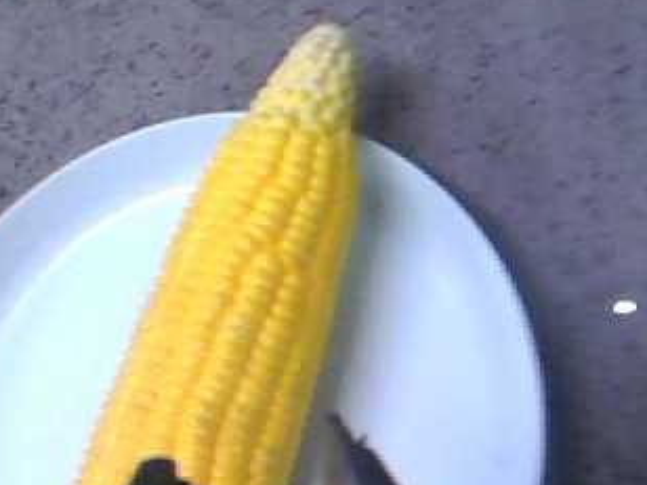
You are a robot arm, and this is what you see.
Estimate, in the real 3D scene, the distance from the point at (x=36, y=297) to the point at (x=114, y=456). About 0.087 m
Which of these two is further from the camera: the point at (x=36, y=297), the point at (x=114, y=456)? The point at (x=36, y=297)
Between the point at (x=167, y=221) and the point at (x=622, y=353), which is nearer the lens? The point at (x=622, y=353)
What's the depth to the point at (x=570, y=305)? About 0.270 m
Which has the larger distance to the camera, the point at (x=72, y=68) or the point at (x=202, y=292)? The point at (x=72, y=68)
